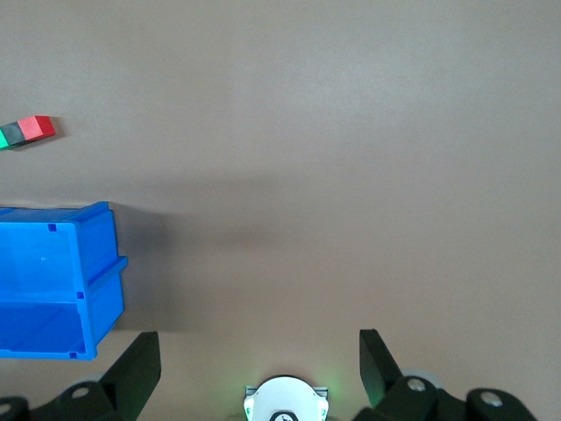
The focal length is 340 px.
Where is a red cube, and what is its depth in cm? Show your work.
Position in the image: (38, 127)
Endpoints: (33, 116), (40, 138)
Apparent size = √((40 - 33)² + (138 - 116)²) = 23 px
Physical size ≈ 4.0 cm
Depth = focal length · physical size / apparent size = 340 · 4.0 / 23 = 59.1 cm
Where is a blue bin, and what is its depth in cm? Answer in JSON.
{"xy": [61, 263], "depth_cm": 69.7}
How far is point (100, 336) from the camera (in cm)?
61.9
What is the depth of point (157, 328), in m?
0.731
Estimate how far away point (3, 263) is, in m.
0.703
